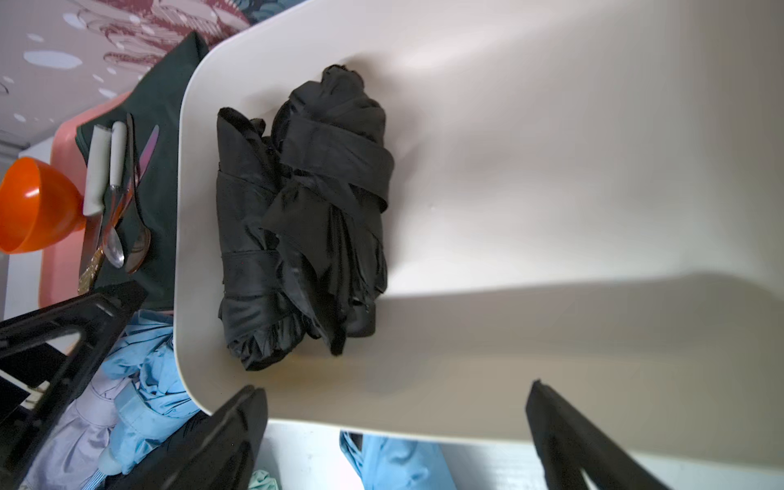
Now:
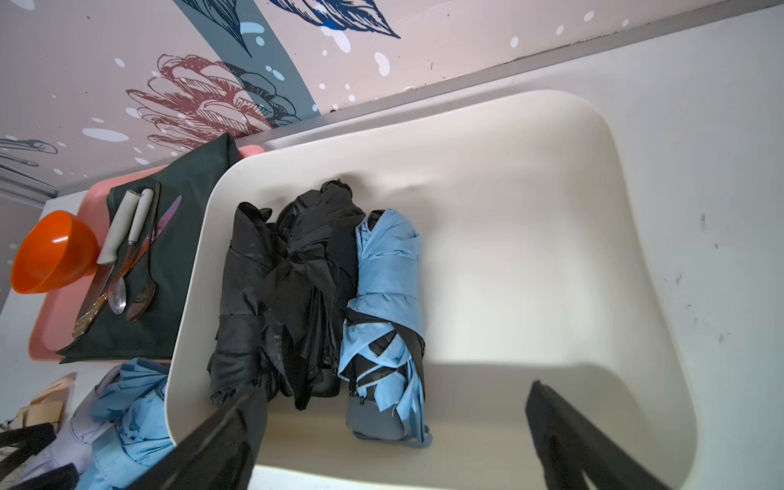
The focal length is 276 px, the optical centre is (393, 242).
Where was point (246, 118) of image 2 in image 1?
[216, 13]
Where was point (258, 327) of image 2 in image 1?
[269, 263]
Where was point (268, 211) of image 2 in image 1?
[261, 122]
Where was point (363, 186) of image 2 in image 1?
[379, 76]
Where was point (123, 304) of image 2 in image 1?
[121, 257]
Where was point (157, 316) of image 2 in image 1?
[159, 266]
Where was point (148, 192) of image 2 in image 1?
[120, 126]
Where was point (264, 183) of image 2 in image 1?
[247, 87]
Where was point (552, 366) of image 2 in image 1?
[648, 278]
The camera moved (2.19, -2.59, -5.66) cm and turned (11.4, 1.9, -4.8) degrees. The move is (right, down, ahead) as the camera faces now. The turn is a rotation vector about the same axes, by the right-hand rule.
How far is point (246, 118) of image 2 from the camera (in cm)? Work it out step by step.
In image 1: (216, 13)
Lens distortion: small, but non-square pixels can throw off triangulation
Depth ≈ 43.1 cm
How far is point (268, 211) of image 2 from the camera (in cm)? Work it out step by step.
In image 1: (261, 122)
Lens distortion: small, but non-square pixels can throw off triangulation
Depth ≈ 30.5 cm
